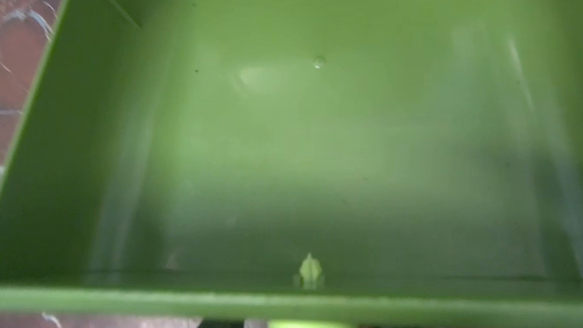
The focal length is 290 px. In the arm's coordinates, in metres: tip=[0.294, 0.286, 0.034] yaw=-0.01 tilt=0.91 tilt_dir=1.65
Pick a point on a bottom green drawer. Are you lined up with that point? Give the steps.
Bottom green drawer: pixel (346, 104)
Where the gripper would land if it went straight down: (311, 299)
Gap right in the image ≈ 0.016 m
Gap up in the image ≈ 0.071 m
Image right, in the arm's axes = (cos(yaw), sin(yaw)) = (cos(-0.01), sin(-0.01)) = (1.000, -0.010)
Image up, in the arm's axes = (-sin(yaw), cos(yaw)) = (0.010, 1.000)
Move = gap right * image right + gap up * image up = 0.016 * (1.000, -0.010) + 0.071 * (0.010, 1.000) = (0.017, 0.071) m
Target = tip + move = (0.294, 0.286) + (0.017, 0.071) = (0.311, 0.357) m
Distance to move = sqrt(0.017^2 + 0.071^2) = 0.073 m
Lined up (within 0.02 m)? 0.073 >= 0.02, so no
